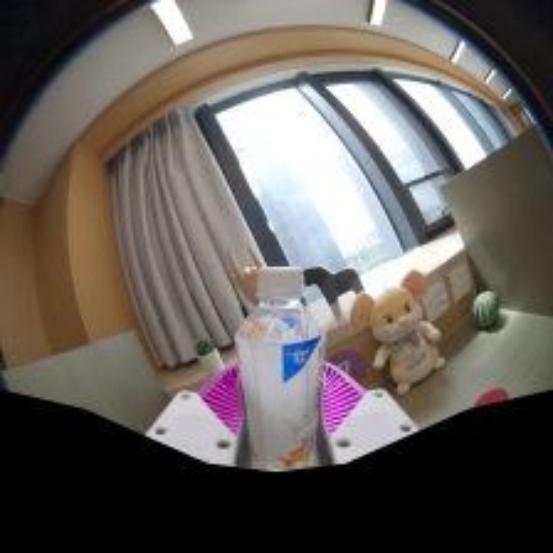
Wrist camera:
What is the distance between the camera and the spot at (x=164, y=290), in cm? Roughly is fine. 76 cm
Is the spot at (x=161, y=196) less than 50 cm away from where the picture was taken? Nope
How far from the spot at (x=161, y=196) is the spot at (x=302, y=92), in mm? 1220 mm
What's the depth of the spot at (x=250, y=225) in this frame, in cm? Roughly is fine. 99 cm
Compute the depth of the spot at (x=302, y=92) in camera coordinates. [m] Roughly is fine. 1.11 m
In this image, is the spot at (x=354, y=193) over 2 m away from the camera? Nope
